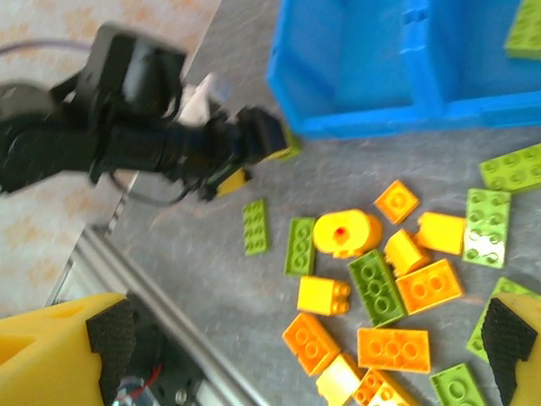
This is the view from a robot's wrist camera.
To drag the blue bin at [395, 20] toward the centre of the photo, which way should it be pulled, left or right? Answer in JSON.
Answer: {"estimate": "left"}
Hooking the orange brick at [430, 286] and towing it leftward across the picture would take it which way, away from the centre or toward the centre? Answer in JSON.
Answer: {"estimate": "toward the centre"}
